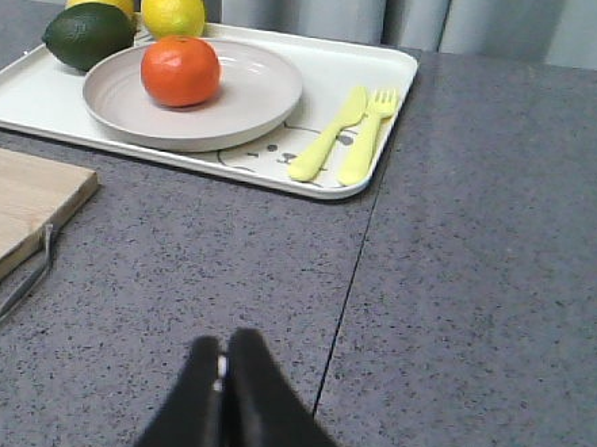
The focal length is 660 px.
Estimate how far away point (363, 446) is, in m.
0.34
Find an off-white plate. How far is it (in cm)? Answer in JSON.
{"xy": [260, 84], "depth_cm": 64.8}
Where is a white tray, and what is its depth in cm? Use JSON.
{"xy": [34, 95], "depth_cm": 63.9}
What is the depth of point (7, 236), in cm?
44.8
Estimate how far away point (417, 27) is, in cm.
71.2
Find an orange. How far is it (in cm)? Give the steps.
Pixel: (179, 67)
Endpoints: (141, 71), (219, 71)
Span in pixels = 219 - 141 = 78 px
True span ≈ 6.9 cm
Distance = focal length * true span / span in pixels = 660 * 6.9 / 78 = 58.4 cm
